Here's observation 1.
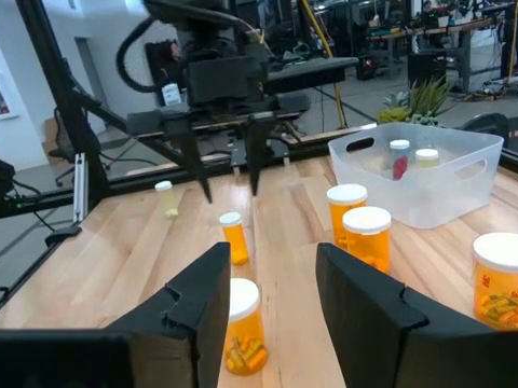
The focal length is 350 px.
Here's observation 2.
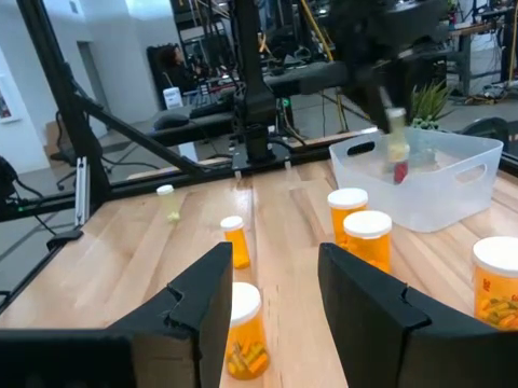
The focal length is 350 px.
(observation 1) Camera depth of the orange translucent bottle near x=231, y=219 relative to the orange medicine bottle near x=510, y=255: farther.
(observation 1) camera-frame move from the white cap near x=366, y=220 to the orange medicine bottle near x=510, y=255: 2.9 inches to the right, 0.7 inches down and 3.5 inches back
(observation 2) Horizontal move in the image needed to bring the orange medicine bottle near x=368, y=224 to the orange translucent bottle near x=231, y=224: left.
